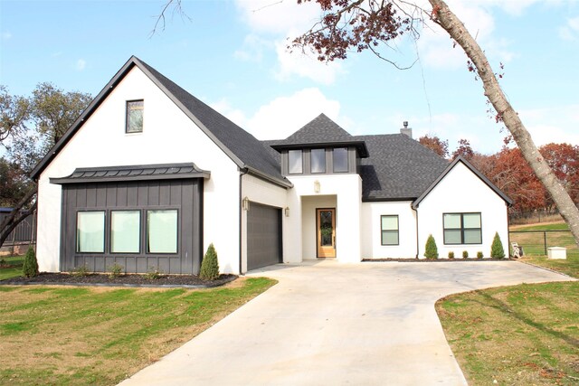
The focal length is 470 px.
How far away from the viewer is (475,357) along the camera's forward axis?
6.74 meters

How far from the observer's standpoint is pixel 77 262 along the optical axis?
1602 cm

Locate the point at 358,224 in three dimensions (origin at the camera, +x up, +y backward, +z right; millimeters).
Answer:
(-1395, -20781, 3048)

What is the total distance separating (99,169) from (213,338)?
1049 centimetres

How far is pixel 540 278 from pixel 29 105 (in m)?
22.1

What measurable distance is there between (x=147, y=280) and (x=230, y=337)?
669cm

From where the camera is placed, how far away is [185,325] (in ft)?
30.2

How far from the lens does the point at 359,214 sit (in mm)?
21094

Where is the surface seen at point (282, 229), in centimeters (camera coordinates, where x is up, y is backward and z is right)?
(-157, -2048, -29)

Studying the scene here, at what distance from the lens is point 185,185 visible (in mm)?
15234

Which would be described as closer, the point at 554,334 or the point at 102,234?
the point at 554,334

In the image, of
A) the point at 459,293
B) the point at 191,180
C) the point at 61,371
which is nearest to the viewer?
the point at 61,371

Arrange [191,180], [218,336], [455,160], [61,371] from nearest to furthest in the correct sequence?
1. [61,371]
2. [218,336]
3. [191,180]
4. [455,160]

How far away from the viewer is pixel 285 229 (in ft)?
67.6

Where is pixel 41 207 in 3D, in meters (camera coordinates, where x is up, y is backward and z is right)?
(-0.52, -17.03, -8.96)

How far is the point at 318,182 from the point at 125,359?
14423mm

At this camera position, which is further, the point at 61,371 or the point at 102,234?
the point at 102,234

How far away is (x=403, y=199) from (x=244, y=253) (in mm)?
9736

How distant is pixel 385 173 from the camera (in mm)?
24547

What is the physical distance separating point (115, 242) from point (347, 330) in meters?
10.1

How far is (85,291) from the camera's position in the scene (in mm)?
13281

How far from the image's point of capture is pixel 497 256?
2042cm

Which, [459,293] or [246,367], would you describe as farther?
[459,293]
